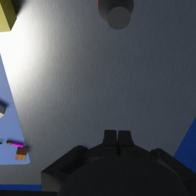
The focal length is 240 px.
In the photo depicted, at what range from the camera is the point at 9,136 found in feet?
2.07

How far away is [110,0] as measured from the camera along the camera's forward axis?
29.9cm

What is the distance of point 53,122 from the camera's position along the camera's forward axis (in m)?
0.60

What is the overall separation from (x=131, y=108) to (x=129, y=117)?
30 mm

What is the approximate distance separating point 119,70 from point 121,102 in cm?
9.6

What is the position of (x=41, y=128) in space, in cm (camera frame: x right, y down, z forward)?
(-14.6, 7.9, 61.4)

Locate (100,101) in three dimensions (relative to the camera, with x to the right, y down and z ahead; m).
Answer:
(0.005, 0.009, 0.558)

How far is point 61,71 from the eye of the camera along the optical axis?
49.4 cm

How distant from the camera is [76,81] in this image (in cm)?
51.3

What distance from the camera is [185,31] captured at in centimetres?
44.2

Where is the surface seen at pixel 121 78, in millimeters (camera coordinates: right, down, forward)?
(51, -42, 514)

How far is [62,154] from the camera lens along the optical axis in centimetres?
69.6

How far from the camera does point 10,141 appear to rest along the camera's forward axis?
63.5 cm

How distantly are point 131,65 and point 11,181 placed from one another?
0.58m

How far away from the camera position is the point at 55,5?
1.316ft
